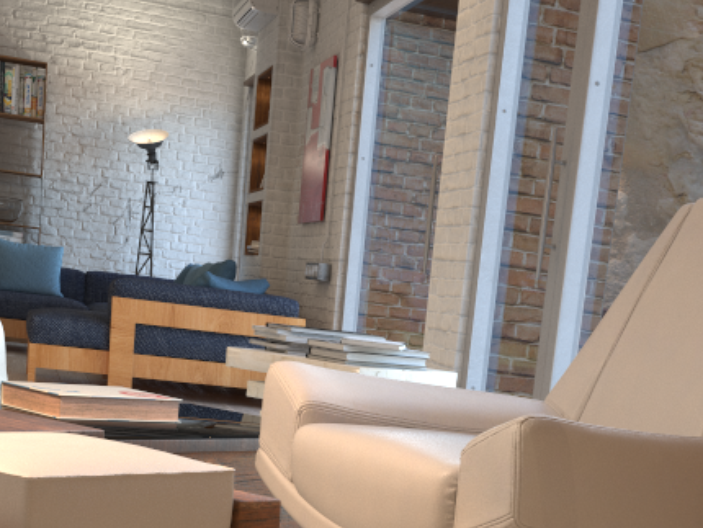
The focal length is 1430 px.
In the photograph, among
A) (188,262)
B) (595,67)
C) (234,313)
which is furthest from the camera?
(188,262)

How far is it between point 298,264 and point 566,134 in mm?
4812

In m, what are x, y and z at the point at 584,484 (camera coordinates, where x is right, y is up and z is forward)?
(0.38, -0.35, 2.31)

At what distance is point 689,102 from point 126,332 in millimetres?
4471

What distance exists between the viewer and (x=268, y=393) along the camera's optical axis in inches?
122

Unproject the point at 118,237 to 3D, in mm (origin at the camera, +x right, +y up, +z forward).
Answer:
(-1954, 176, 12874)

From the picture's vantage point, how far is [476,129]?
20.4 ft

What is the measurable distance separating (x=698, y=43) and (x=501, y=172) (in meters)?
1.74

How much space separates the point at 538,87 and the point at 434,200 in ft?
3.41

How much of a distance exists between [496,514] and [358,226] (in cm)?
632

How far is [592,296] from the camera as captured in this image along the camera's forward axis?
16.3 feet

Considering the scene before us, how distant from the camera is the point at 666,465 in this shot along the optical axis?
2.42 m

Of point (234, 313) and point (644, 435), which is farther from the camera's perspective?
point (234, 313)

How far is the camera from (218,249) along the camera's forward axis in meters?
13.1

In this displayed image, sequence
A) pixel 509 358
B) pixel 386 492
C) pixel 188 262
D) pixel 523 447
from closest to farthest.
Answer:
pixel 523 447 < pixel 386 492 < pixel 509 358 < pixel 188 262

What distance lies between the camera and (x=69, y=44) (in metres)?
12.8

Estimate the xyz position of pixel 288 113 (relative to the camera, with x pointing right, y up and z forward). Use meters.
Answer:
(-0.40, 0.97, 10.38)

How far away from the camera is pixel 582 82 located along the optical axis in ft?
16.9

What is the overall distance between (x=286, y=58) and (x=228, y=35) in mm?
2818

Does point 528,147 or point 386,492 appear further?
point 528,147

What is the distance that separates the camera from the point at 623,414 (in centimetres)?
307

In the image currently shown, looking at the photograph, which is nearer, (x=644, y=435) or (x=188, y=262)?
(x=644, y=435)

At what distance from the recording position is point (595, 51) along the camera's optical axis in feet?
16.8
